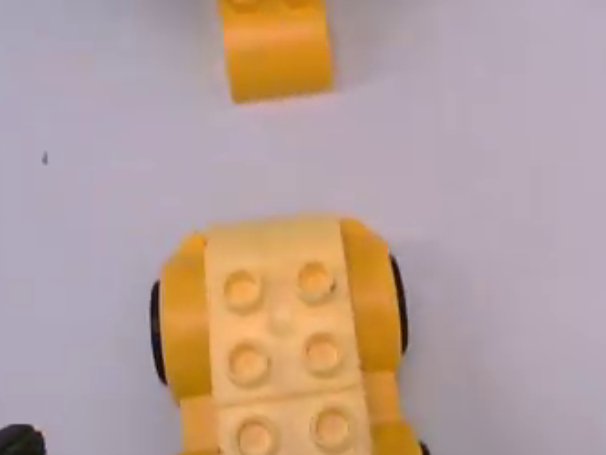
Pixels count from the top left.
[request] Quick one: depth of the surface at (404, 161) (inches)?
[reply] 8.6
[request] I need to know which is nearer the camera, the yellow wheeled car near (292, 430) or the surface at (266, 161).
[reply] yellow wheeled car near (292, 430)
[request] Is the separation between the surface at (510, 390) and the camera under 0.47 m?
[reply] yes
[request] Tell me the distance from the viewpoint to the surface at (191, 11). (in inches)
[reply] 9.4
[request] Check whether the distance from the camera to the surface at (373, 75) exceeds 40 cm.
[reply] no
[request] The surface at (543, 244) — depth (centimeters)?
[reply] 20.8
